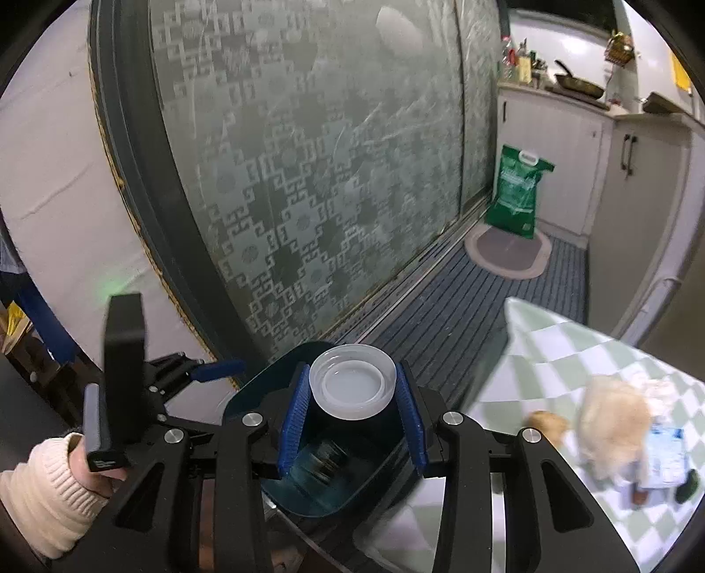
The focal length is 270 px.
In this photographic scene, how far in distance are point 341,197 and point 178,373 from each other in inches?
16.09

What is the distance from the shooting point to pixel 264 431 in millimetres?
71

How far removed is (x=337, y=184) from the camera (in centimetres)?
46.4

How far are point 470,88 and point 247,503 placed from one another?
4.034 ft

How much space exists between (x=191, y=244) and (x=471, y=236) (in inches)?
44.11

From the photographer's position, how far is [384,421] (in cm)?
42.7

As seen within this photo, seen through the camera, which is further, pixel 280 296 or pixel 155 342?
pixel 280 296

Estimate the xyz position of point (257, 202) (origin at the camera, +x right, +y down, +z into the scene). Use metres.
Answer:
(-0.138, -0.139, 0.361)

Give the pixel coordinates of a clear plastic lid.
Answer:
[352, 381]

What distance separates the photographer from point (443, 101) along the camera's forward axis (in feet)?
1.975

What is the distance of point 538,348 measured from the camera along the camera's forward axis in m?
0.174

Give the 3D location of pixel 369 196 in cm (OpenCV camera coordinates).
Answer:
(3.6, -21.3, 54.4)

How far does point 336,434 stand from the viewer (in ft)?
1.816

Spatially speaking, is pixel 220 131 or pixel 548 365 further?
pixel 220 131

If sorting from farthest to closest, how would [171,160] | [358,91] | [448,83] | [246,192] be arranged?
[448,83] → [358,91] → [246,192] → [171,160]

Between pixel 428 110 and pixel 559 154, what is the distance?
2.683 ft

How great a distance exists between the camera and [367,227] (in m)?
0.581

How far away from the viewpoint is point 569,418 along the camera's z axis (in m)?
0.131
